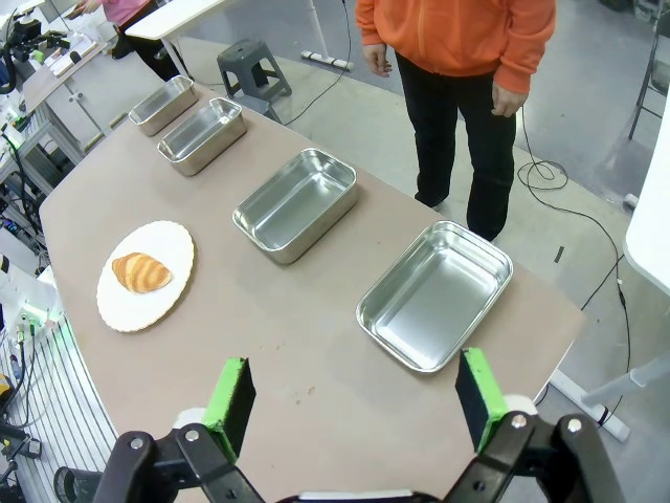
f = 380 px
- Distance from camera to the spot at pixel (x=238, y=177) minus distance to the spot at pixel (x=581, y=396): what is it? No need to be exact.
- That's about -35cm.
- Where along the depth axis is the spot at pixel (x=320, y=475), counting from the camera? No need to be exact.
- About 40cm from the camera.
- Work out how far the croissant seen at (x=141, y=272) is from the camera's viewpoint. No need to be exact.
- About 58cm from the camera.
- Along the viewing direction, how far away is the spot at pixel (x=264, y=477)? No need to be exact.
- 41cm.
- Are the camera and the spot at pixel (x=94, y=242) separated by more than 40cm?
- Yes.
